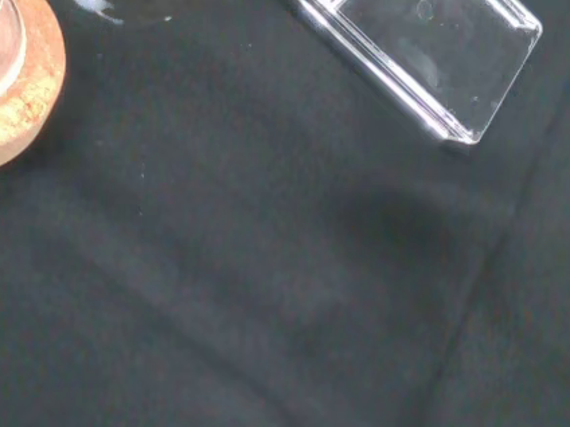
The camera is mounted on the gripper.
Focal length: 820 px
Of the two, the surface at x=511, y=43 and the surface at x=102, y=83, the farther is the surface at x=511, y=43.
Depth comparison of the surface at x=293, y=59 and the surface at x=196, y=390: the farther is the surface at x=293, y=59.
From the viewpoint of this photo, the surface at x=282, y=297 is 33.8 cm away.
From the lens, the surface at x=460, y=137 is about 40.5 cm away.
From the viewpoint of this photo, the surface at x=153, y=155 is 32.8 cm away.
